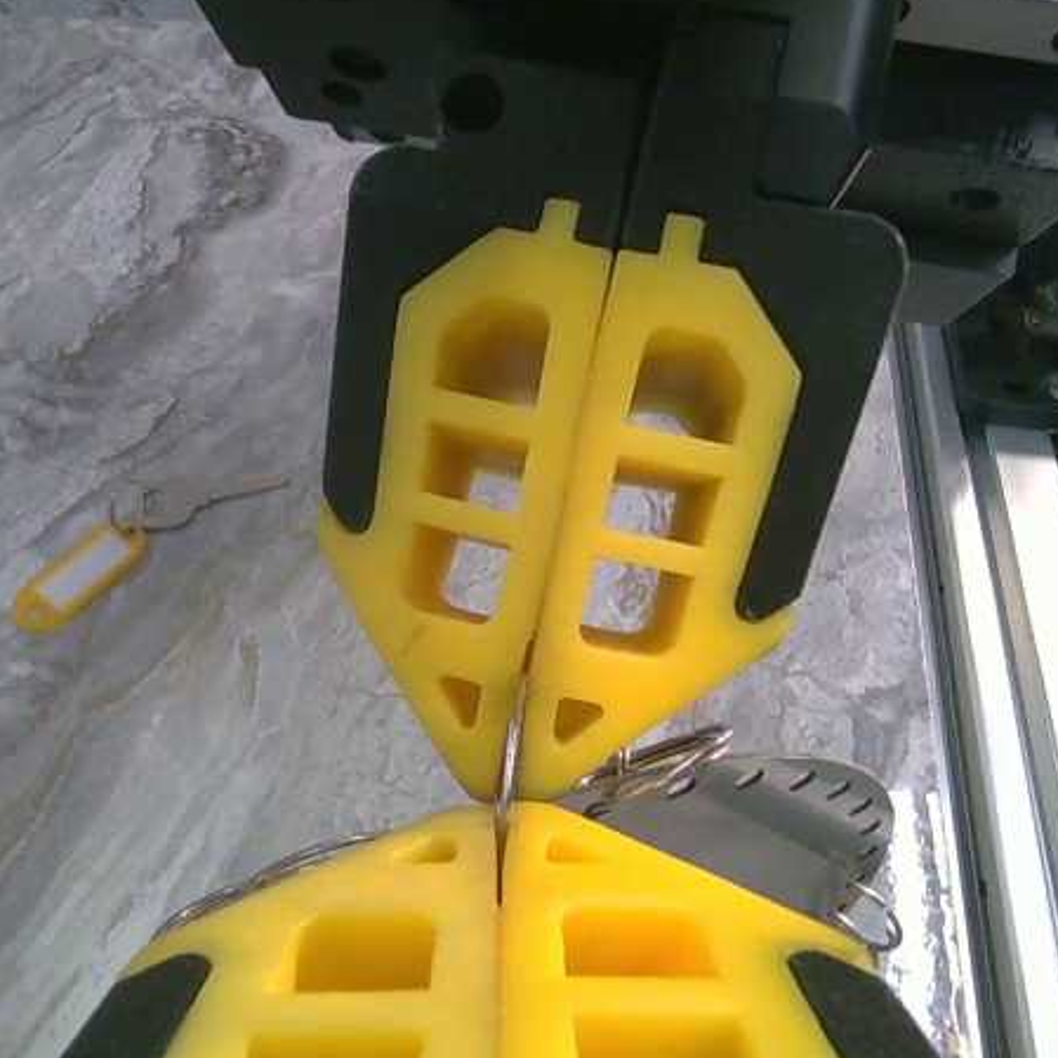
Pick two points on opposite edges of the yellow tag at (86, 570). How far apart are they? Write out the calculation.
Actual size ~ 4.7 cm
Opposite edges: (20, 623), (138, 530)
Size in pixels = sqrt((138 - 20)**2 + (623 - 530)**2) = 150 px
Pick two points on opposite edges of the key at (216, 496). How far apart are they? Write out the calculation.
Actual size ~ 5.9 cm
Opposite edges: (113, 512), (280, 487)
Size in pixels = sqrt((280 - 113)**2 + (512 - 487)**2) = 169 px
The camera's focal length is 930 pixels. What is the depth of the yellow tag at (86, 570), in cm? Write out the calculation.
Distance from the camera = focal length * actual size / size in pixels = 930 * 4.7 / 150 = 29.1 cm
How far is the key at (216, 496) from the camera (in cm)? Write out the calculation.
Distance from the camera = focal length * actual size / size in pixels = 930 * 5.9 / 169 = 32.5 cm
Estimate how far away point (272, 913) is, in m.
0.070
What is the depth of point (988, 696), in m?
0.260
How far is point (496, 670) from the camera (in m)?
0.099
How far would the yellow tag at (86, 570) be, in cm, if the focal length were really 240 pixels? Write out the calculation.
Distance from the camera = focal length * actual size / size in pixels = 240 * 4.7 / 150 = 7.5 cm
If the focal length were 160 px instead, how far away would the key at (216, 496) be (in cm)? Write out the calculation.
Distance from the camera = focal length * actual size / size in pixels = 160 * 5.9 / 169 = 5.6 cm
